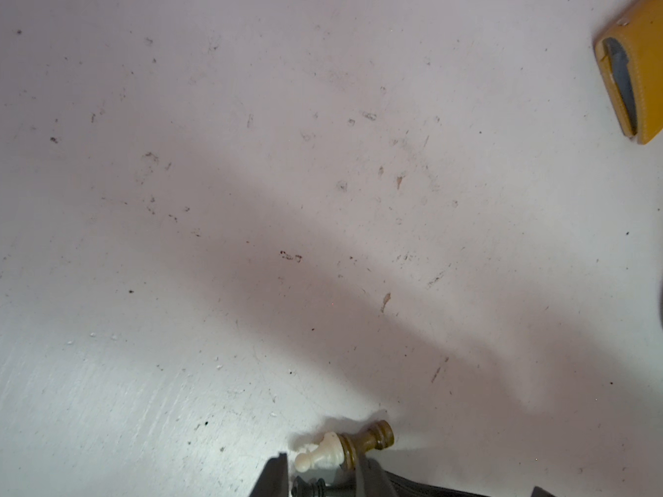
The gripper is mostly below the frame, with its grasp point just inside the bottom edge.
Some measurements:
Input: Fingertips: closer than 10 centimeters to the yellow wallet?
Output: No
